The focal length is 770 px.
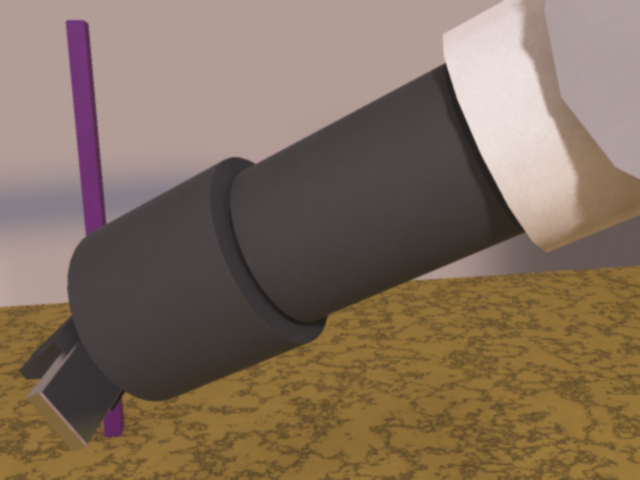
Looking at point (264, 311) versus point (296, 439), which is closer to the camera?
point (264, 311)

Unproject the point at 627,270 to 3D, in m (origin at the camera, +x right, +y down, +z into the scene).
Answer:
(1.791, 0.178, 4.490)

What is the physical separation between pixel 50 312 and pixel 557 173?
4.152 meters

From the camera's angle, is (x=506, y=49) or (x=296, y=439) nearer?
(x=506, y=49)

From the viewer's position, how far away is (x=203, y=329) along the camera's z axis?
0.715 feet

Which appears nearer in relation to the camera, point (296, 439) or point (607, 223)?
point (607, 223)

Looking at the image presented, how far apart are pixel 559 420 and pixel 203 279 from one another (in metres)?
2.527

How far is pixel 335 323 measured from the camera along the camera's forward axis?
12.044ft

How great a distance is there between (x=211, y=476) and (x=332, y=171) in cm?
218.2

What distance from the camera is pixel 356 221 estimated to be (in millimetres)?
199

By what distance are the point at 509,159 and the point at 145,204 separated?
0.116 meters

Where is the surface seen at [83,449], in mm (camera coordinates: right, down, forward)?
(-750, 665, 2445)

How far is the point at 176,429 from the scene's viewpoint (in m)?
2.567

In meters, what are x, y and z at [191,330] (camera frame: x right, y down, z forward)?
(-0.036, 0.026, 0.219)

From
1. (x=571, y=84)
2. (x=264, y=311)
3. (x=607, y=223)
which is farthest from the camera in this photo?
(x=264, y=311)

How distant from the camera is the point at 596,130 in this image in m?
0.162

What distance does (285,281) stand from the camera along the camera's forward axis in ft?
0.695

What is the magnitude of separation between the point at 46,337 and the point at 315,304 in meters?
3.658

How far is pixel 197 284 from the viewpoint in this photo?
0.213 metres

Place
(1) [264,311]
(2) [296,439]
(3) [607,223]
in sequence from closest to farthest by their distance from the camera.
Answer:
(3) [607,223] < (1) [264,311] < (2) [296,439]

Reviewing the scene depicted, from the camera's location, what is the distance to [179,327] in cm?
21.9

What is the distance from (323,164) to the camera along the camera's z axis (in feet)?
0.671

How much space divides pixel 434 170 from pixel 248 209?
5.4cm
